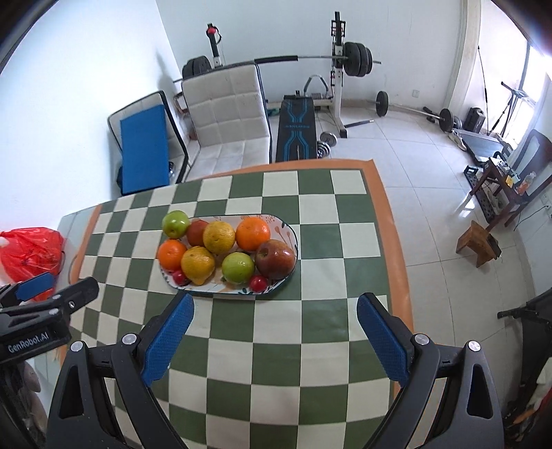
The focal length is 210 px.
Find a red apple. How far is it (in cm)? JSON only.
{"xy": [275, 258], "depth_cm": 32.2}
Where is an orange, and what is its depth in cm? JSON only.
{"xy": [254, 231], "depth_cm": 36.5}
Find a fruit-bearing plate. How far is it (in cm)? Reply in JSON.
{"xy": [217, 286], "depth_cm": 36.6}
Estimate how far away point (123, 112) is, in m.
0.818
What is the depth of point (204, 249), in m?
0.359
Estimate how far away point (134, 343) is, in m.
0.066
